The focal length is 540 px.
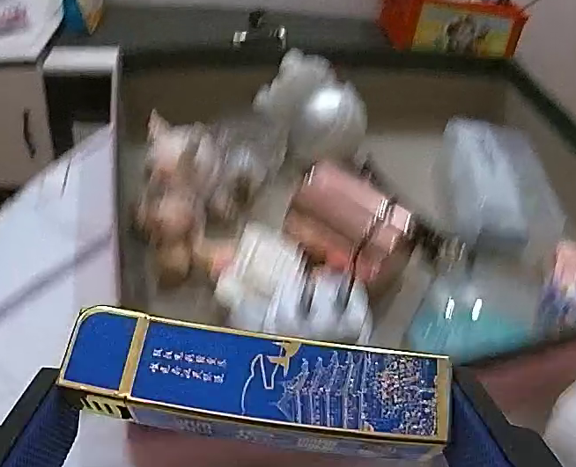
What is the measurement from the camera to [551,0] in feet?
4.476

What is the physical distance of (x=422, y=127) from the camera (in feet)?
1.231

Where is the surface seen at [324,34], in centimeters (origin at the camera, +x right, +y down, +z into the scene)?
(9.2, -47.8, 124.9)

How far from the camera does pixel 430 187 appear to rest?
1.076 feet

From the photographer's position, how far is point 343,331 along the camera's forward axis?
0.574ft

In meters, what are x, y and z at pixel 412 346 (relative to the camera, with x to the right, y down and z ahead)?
(0.056, 0.050, 0.235)

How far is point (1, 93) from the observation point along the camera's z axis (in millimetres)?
1019

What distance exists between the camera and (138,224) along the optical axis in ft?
0.839

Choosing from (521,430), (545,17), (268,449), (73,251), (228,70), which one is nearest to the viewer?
(521,430)

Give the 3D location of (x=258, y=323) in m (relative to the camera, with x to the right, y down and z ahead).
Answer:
(-0.011, 0.033, 0.197)

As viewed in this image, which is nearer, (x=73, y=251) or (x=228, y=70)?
(x=73, y=251)

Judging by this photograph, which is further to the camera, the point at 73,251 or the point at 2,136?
the point at 2,136

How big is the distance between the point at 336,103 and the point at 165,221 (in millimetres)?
125

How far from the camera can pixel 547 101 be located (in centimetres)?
33.5

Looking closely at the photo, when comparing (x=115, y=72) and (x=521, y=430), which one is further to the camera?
(x=115, y=72)

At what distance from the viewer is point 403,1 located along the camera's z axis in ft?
3.933

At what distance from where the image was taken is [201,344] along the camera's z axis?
10.5cm

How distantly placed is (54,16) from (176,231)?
1.111 meters

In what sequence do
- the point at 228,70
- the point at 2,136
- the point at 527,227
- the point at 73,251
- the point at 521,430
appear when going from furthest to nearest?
the point at 2,136 > the point at 228,70 > the point at 527,227 > the point at 73,251 > the point at 521,430

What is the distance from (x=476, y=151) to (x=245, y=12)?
3.761ft

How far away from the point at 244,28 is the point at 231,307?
3.752 ft

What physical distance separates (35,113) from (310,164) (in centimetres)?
96.9

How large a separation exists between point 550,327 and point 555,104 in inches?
6.41
